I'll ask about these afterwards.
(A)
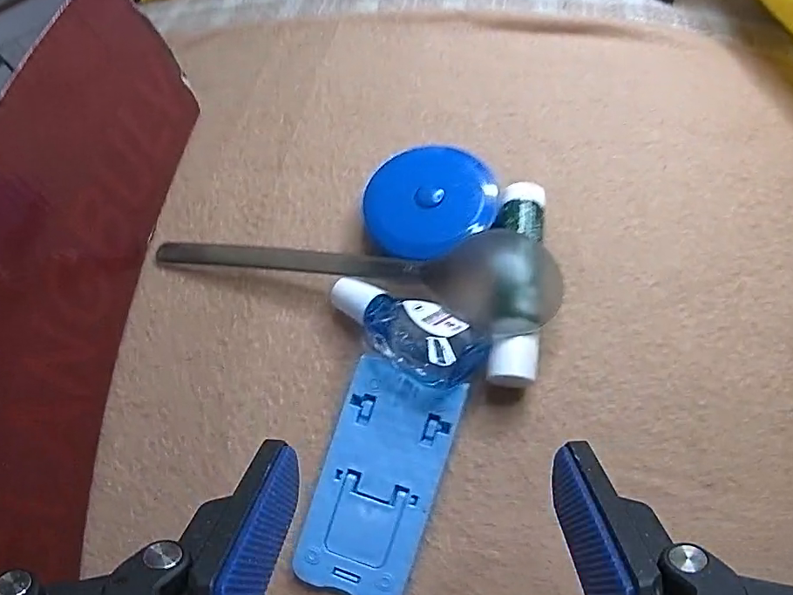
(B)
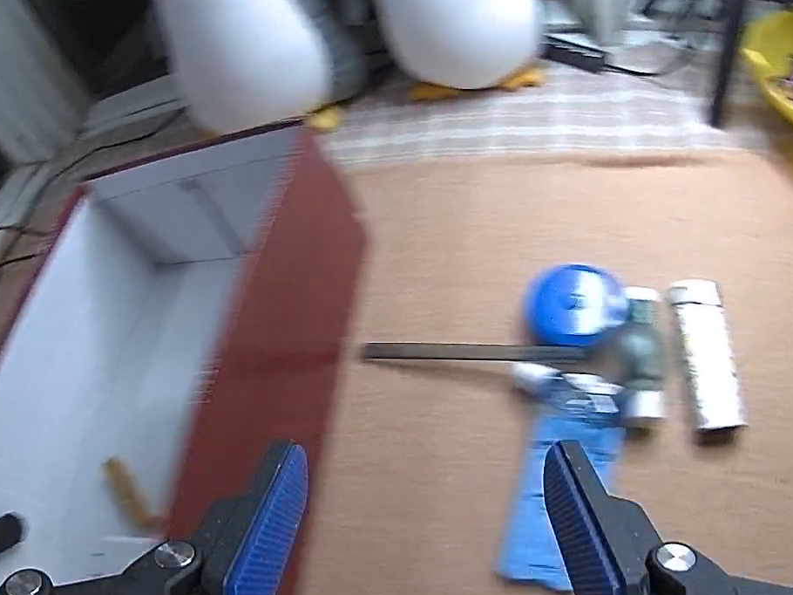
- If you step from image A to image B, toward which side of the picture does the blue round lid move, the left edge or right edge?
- Right edge
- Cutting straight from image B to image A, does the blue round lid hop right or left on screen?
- Left
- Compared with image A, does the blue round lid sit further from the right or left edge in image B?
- Left
